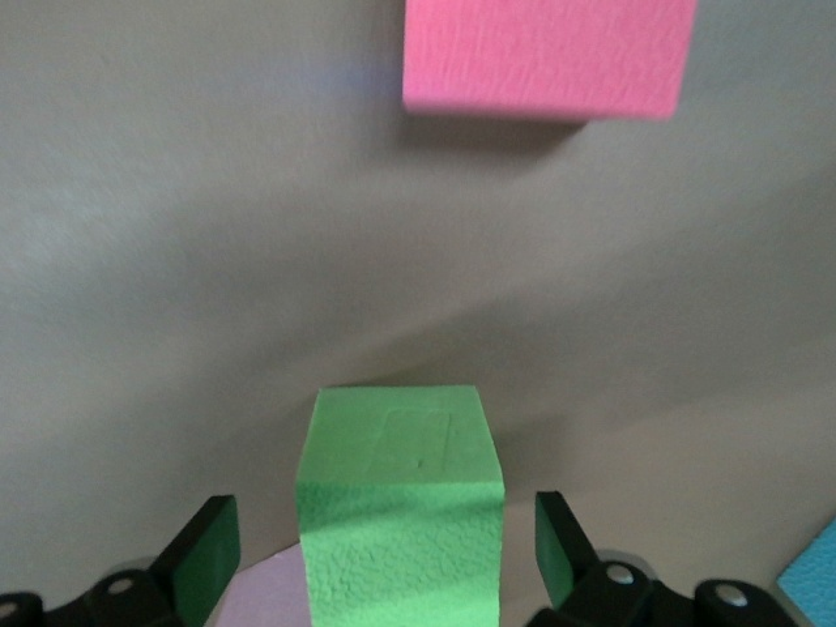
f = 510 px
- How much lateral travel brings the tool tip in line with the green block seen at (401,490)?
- Right 0.5 cm
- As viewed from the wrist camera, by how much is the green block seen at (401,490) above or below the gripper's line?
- Up 1.6 cm
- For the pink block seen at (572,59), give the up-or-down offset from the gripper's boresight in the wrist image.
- Up 11.8 cm
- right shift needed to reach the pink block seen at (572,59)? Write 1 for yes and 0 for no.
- 1
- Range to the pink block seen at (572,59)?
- 10.1 cm
